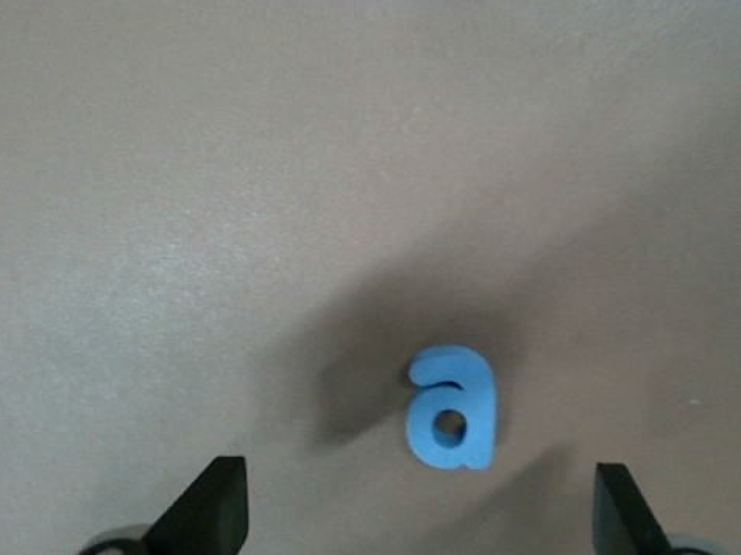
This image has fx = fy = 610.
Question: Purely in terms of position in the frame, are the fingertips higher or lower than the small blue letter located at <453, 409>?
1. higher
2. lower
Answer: 2

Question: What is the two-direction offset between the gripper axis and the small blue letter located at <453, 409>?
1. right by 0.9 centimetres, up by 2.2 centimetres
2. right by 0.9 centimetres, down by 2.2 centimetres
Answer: 1

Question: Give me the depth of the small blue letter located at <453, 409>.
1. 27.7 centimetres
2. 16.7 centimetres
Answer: 2

